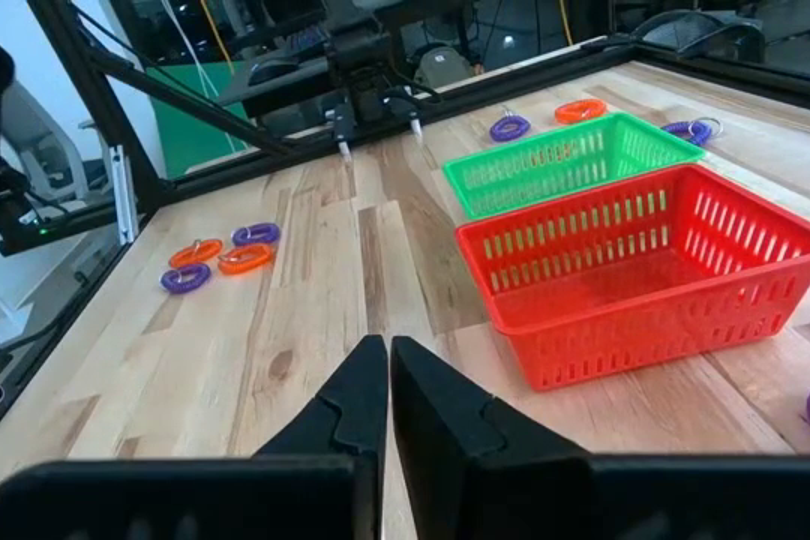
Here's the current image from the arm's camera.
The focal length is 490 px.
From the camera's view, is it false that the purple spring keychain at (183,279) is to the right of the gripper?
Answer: Yes
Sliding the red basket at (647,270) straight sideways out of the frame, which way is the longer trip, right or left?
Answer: Left
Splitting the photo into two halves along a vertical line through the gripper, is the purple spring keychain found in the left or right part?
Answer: Left
